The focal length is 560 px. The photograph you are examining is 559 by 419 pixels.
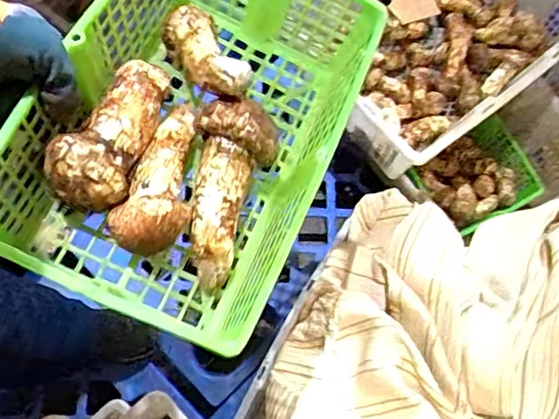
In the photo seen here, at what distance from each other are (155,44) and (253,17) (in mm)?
104

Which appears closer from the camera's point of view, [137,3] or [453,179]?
[137,3]

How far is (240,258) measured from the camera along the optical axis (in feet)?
1.62

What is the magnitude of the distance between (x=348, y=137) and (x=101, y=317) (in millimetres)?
572

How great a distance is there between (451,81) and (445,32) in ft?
0.33

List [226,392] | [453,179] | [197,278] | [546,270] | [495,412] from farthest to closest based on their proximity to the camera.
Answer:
[453,179], [226,392], [546,270], [495,412], [197,278]

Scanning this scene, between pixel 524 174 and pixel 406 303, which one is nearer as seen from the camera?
pixel 406 303

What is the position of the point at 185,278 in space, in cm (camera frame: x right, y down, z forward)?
(-8.0, 5.9, 47.3)

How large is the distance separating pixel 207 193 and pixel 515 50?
2.586 feet

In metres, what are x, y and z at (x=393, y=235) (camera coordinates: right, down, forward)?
(0.185, 0.041, 0.906)

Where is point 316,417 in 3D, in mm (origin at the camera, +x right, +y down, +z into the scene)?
(55, 311, 834)

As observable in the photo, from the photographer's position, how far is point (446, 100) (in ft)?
3.33

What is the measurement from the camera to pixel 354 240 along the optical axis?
37.56 inches

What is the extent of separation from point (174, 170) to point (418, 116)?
655 mm

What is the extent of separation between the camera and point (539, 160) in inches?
46.69

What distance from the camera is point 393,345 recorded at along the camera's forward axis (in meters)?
0.81

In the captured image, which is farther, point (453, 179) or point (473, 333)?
point (453, 179)

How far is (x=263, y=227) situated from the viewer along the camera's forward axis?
19.35 inches

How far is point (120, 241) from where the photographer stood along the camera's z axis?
44.1 cm

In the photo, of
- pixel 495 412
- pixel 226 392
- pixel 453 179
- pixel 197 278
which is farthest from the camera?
pixel 453 179

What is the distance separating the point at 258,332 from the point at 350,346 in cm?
34.4

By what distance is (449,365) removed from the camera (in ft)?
2.61

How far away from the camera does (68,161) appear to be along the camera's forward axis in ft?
1.36
